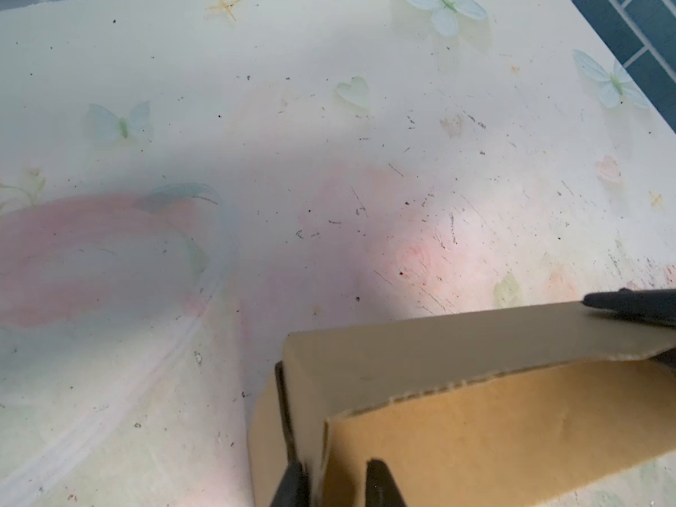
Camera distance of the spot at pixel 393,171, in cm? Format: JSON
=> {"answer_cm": 34}
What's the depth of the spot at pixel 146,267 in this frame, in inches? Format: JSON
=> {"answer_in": 10}
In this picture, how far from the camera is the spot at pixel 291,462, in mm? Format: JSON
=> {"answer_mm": 92}
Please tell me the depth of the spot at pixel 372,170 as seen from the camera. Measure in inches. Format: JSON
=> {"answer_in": 13}
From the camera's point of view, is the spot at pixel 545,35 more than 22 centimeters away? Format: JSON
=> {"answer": true}
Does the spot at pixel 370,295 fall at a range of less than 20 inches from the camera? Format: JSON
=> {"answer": true}
